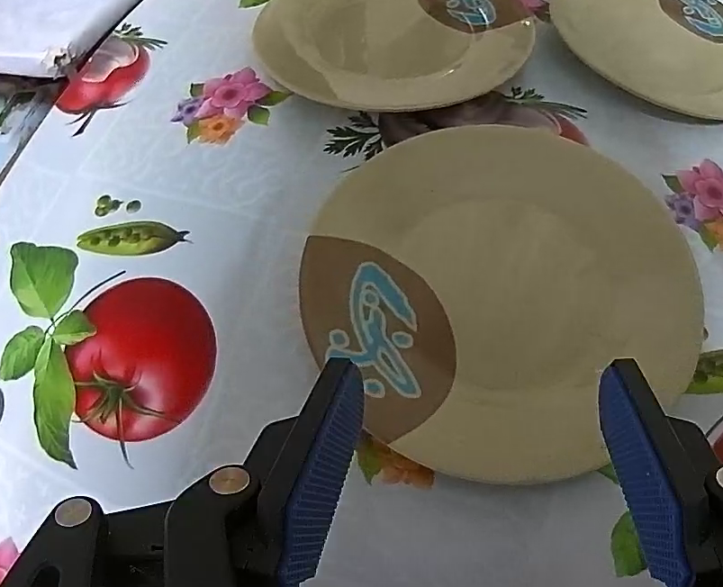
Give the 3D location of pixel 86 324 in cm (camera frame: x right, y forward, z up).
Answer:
(-11.4, 20.8, -1.5)

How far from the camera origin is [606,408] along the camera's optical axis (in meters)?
0.109

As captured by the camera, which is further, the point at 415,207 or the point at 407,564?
the point at 415,207

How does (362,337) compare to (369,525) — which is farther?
(362,337)

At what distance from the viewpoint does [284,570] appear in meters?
0.073

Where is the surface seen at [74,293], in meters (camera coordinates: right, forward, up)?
(-0.124, 0.216, -0.003)

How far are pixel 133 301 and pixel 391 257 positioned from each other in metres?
0.106

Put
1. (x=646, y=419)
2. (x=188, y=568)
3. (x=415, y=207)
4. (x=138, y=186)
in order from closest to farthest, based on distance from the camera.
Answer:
(x=188, y=568) → (x=646, y=419) → (x=415, y=207) → (x=138, y=186)

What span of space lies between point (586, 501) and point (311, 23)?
0.862ft

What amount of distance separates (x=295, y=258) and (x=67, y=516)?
15.1 cm

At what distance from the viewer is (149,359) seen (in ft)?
0.654

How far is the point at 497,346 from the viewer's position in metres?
0.189

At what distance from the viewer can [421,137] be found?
0.225m

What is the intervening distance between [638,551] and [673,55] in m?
0.269

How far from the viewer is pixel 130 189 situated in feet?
0.791

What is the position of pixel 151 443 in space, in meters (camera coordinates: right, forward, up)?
(-0.076, 0.184, -0.054)

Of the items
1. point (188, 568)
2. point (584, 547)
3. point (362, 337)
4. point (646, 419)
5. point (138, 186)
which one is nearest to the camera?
point (188, 568)

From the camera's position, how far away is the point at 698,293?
18.0cm

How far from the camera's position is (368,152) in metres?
0.242

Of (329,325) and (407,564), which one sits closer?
(407,564)

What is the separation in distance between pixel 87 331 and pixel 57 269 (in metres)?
0.038

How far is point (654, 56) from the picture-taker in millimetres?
264

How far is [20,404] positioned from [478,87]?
0.243 meters
